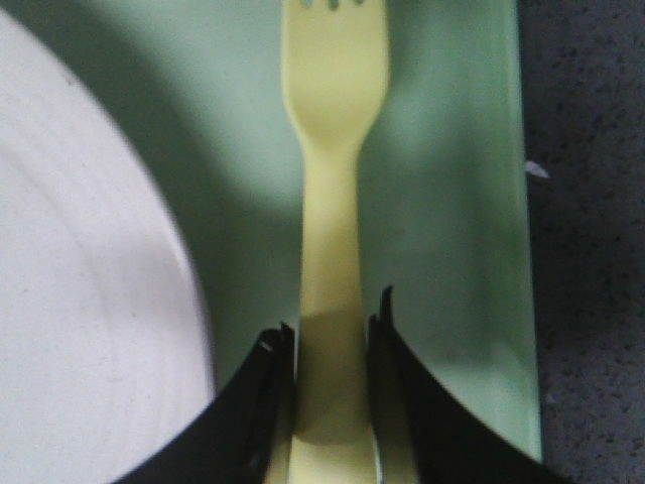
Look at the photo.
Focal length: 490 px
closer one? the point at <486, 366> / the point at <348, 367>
point at <348, 367>
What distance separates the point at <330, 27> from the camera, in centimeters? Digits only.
12.0
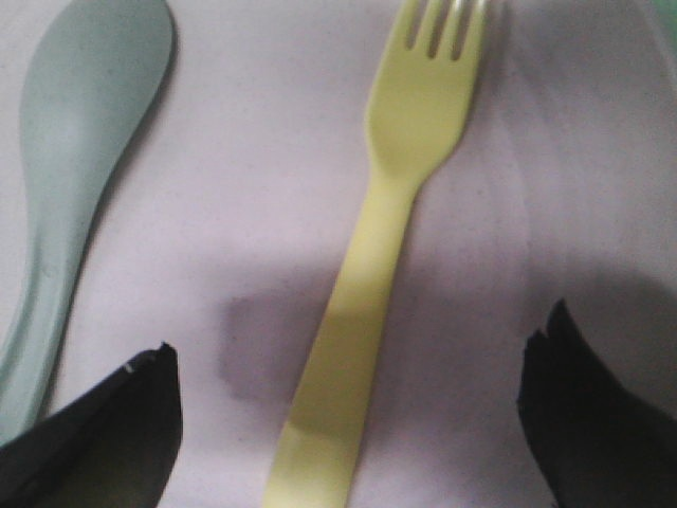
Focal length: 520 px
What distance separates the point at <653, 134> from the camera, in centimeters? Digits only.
11.7
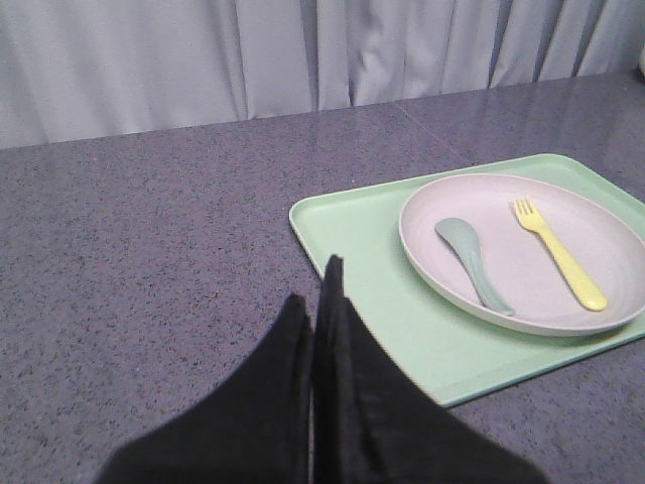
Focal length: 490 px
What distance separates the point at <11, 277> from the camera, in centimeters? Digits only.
44.0
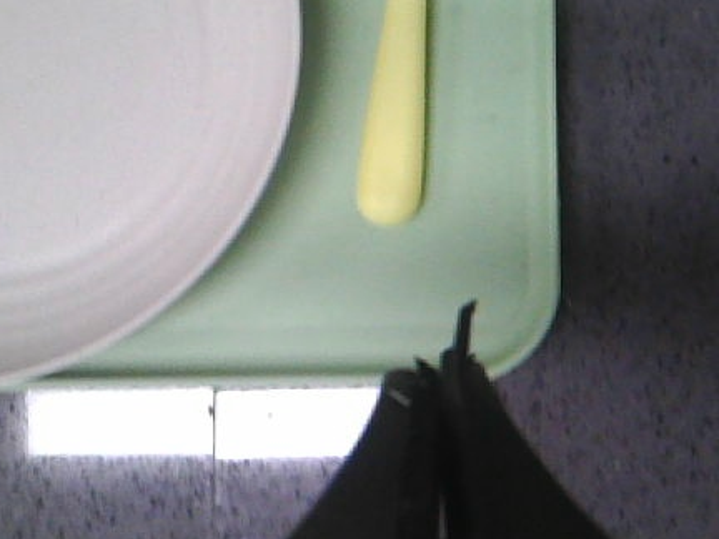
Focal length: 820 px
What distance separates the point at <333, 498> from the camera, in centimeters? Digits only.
8.3
